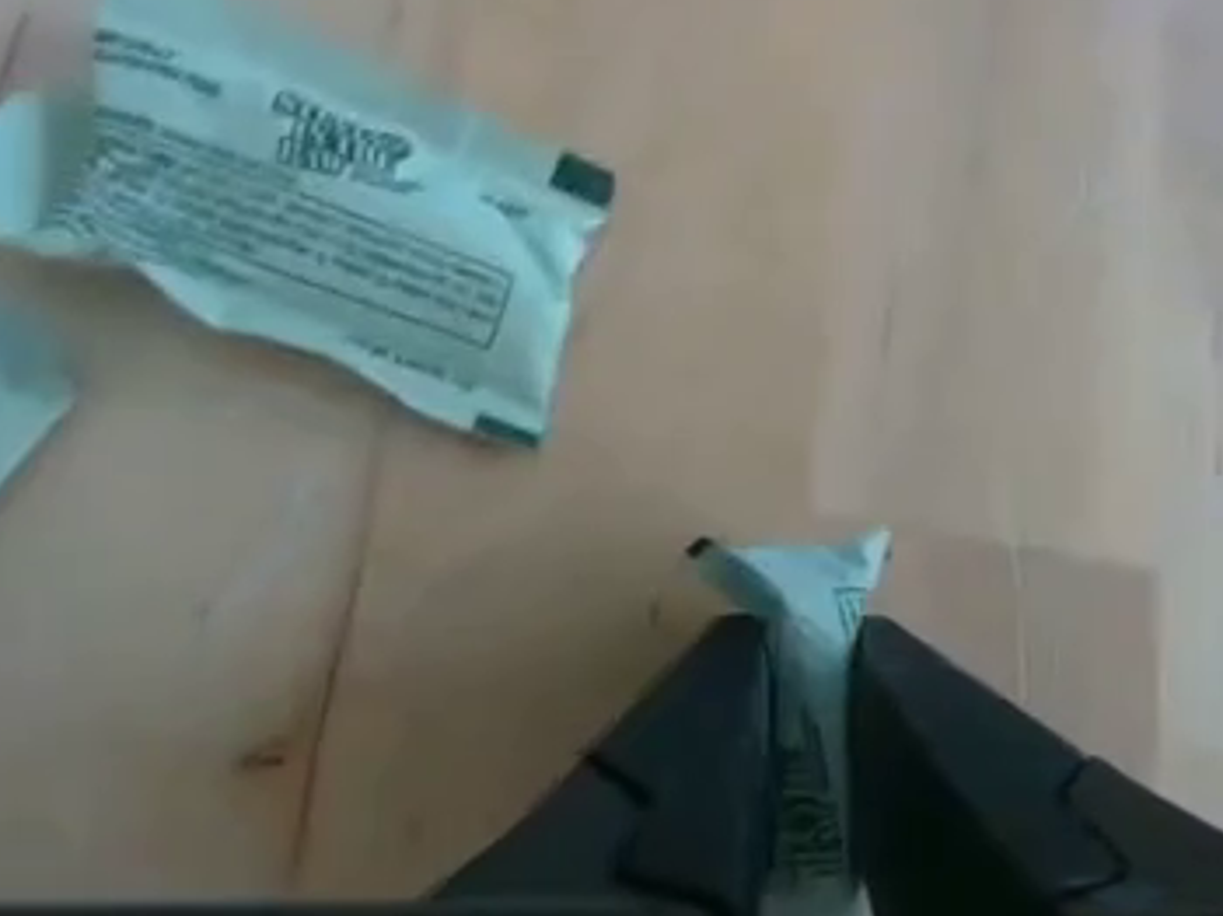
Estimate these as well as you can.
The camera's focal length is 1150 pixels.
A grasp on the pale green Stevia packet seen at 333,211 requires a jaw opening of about 3.0 centimeters.
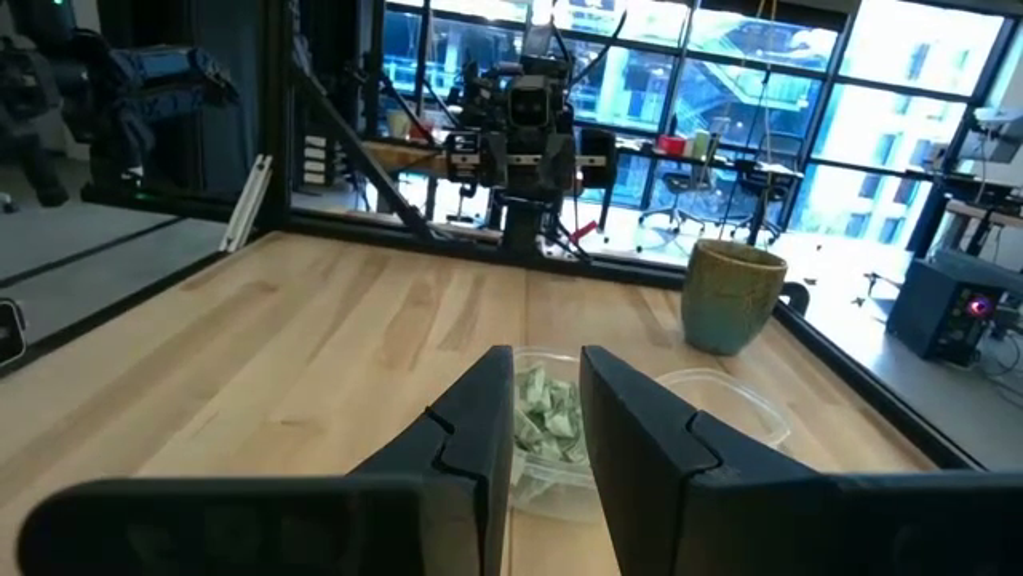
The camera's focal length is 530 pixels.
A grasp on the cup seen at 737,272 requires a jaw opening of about 9.1 centimeters.
